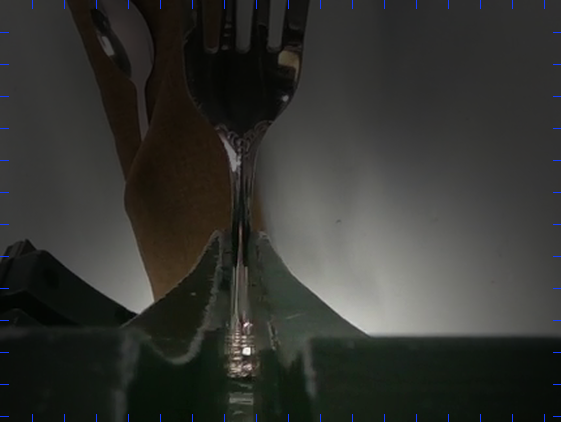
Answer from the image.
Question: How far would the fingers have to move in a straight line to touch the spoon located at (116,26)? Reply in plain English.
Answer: That's about 151 millimetres.

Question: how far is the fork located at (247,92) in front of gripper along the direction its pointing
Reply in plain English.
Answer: Approximately 19 millimetres.

